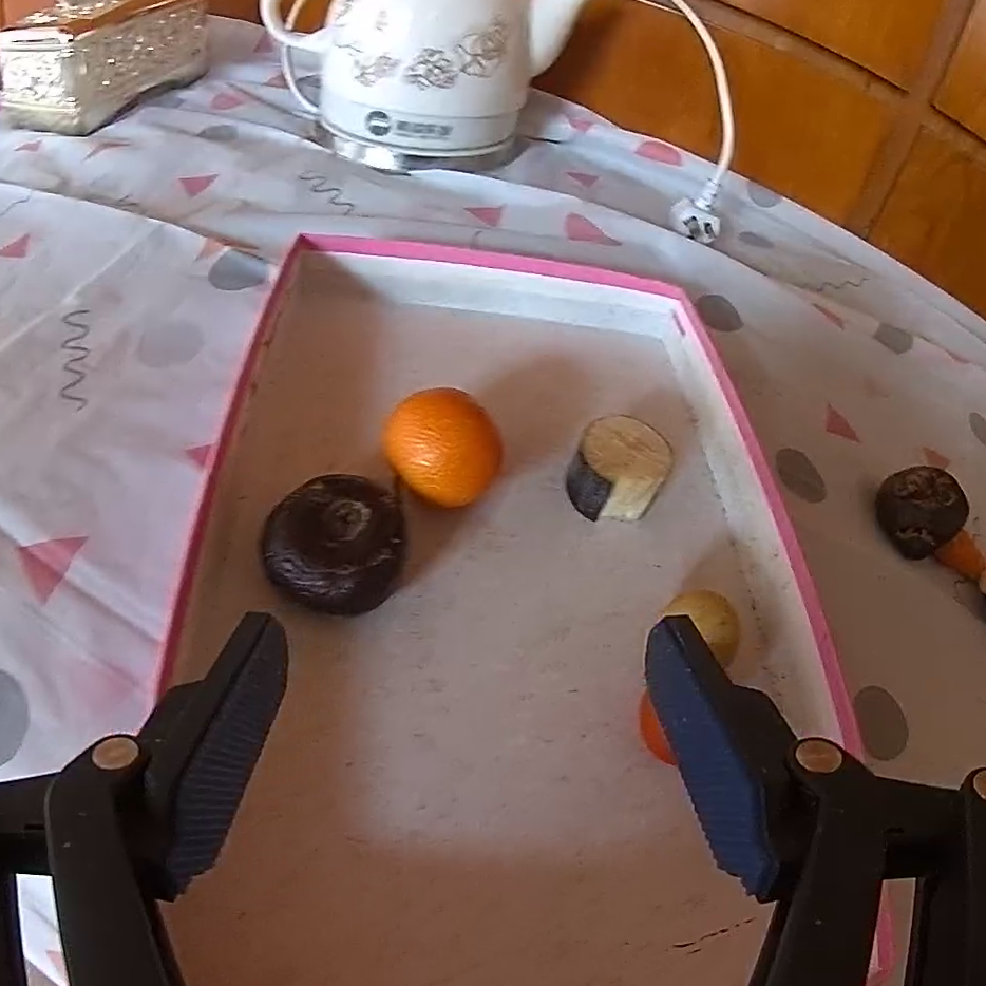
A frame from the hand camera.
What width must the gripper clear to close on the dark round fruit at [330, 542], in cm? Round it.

4

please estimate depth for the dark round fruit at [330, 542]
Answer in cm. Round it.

17

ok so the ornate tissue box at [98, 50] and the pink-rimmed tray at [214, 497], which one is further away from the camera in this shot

ornate tissue box

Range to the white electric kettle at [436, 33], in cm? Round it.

34

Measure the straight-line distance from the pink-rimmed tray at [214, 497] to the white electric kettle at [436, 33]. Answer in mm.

318

